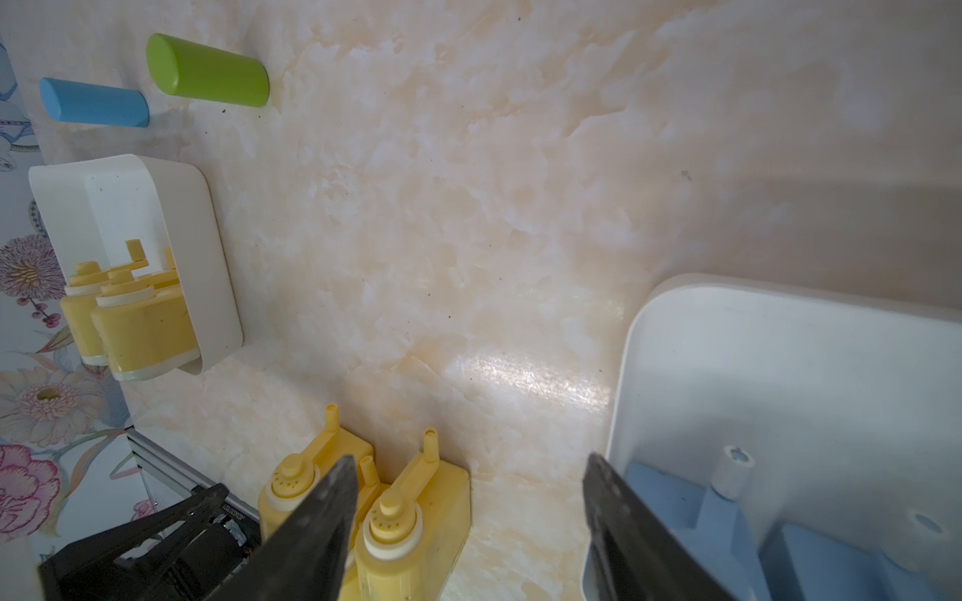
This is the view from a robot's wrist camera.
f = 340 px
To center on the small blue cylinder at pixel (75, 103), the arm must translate left.
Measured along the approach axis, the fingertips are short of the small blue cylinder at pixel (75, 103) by 24 centimeters.
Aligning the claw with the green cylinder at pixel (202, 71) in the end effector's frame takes 16 centimeters left and 11 centimeters up.
